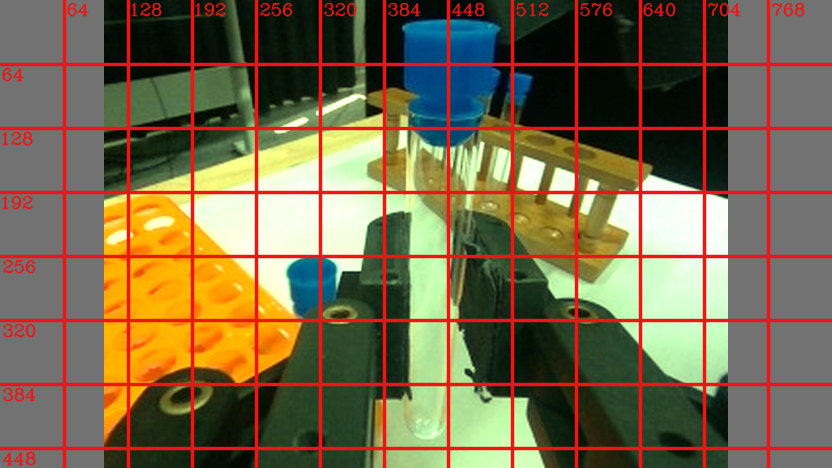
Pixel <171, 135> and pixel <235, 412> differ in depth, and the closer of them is pixel <235, 412>.
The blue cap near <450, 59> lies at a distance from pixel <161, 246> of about 247 mm.
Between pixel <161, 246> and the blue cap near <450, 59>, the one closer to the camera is the blue cap near <450, 59>.
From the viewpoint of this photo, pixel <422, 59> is 61 mm away.
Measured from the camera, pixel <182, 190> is 435 mm away.
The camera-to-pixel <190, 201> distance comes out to 417 mm.
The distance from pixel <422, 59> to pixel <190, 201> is 424 mm.
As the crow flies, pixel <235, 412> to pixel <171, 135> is 2273 mm.
